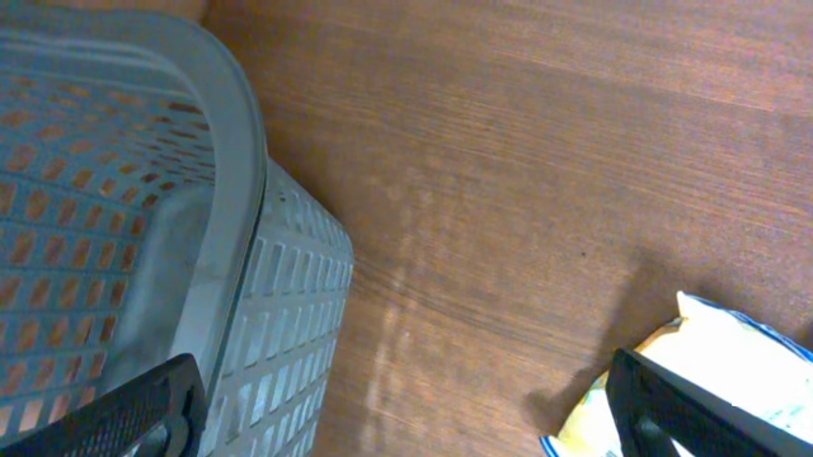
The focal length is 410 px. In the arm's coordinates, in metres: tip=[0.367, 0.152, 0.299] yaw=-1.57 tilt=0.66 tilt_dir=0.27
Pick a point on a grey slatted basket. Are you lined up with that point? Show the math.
Grey slatted basket: pixel (147, 196)
Where the gripper would land if lowered vertically: (471, 320)
Gap right in the image: about -0.319 m
Gap up in the image: about 0.117 m
Image right, in the arm's axes = (cos(yaw), sin(yaw)) = (cos(-1.57), sin(-1.57)) = (0.001, -1.000)
Image up, in the arm's axes = (-sin(yaw), cos(yaw)) = (1.000, 0.001)
Move = gap right * image right + gap up * image up = -0.319 * (0.001, -1.000) + 0.117 * (1.000, 0.001) = (0.117, 0.319) m
Target = tip + move = (0.367, 0.152) + (0.117, 0.319) = (0.484, 0.471) m
Length of the move = sqrt(0.117^2 + 0.319^2) = 0.340 m
Lined up (within 0.02 m)? 0.340 >= 0.02, so no
